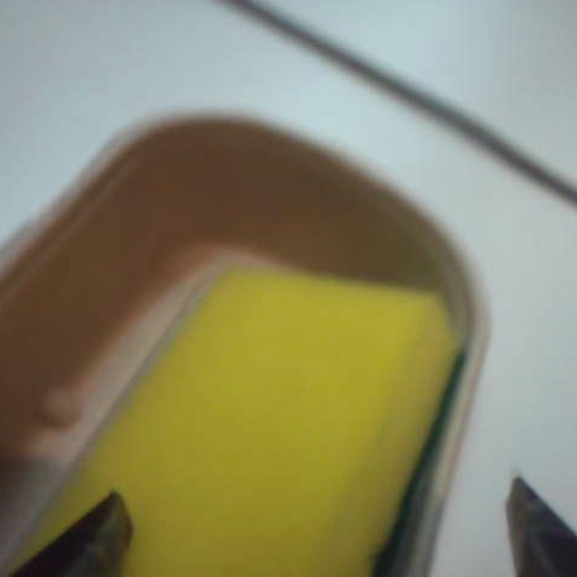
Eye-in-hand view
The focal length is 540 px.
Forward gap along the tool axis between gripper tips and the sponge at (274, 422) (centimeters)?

2.4 cm or so.

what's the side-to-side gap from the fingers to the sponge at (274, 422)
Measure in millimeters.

Probably 11 mm to the left.

